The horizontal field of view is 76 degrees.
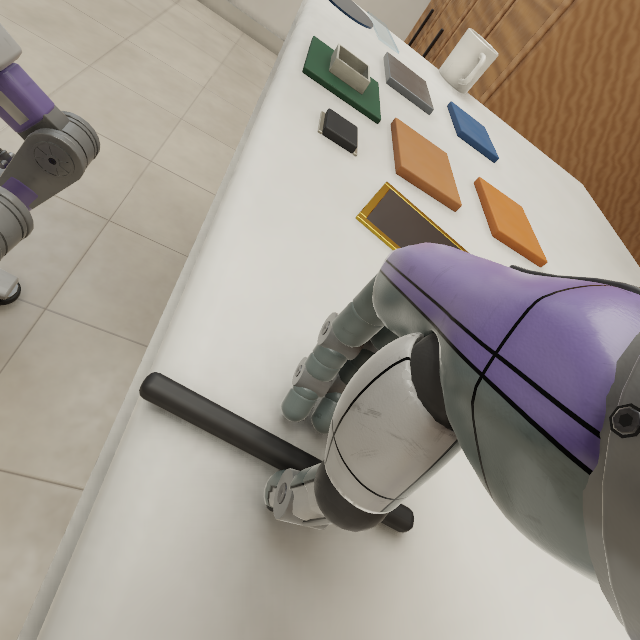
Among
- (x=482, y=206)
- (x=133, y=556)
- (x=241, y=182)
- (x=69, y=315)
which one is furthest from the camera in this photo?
(x=69, y=315)

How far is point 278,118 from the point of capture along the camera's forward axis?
1.245 feet

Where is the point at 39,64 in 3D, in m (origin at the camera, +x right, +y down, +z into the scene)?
(-0.944, -0.860, 1.382)

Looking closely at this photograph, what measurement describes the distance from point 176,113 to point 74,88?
358mm

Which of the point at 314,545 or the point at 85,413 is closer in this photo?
the point at 314,545

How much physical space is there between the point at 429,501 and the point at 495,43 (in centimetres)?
163.4

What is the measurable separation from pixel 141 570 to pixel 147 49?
7.230ft

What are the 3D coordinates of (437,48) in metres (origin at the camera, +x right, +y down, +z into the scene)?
(0.534, -1.233, 1.864)

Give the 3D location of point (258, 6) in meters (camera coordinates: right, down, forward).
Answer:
(-0.361, -1.842, 2.413)

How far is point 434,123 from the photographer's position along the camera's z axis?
2.168 ft

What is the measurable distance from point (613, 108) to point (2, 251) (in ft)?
5.302

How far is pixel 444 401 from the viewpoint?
0.266 ft

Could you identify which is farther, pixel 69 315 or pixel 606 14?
pixel 606 14

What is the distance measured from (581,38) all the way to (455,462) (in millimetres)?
1413

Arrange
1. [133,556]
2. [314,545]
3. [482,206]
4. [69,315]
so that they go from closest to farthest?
[133,556] < [314,545] < [482,206] < [69,315]

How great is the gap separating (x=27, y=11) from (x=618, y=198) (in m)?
2.266

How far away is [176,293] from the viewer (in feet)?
0.837

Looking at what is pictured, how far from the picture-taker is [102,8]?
179.2 cm

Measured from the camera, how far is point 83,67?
1496mm

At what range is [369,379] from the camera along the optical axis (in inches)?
3.74

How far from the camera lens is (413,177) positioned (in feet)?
1.487

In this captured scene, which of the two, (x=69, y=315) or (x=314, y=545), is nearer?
(x=314, y=545)

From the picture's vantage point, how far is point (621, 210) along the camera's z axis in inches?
60.14
